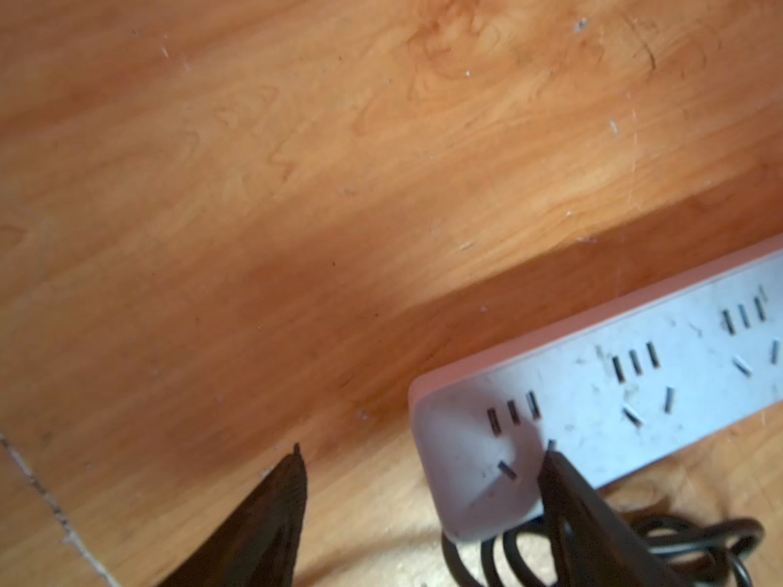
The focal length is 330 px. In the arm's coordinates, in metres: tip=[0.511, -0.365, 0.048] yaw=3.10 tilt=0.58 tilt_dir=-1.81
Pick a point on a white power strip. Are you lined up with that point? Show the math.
White power strip: pixel (637, 375)
Where the gripper would land: (420, 470)
Error right in the image ≈ 0.067 m
Error up in the image ≈ 0.024 m
Image right, in the arm's axes = (cos(yaw), sin(yaw)) = (cos(3.10), sin(3.10)) = (-0.999, 0.042)
Image up, in the arm's axes = (-sin(yaw), cos(yaw)) = (-0.042, -0.999)
Move = error right × image right + error up × image up = 0.067 × (-0.999, 0.042) + 0.024 × (-0.042, -0.999) = (-0.068, -0.021) m
Target = tip + move = (0.511, -0.365) + (-0.068, -0.021) = (0.443, -0.386) m
Length of the move = √((-0.068)² + (-0.021)²) = 0.071 m
Lined up (within 0.02 m)? 0.071 ≥ 0.02, so no
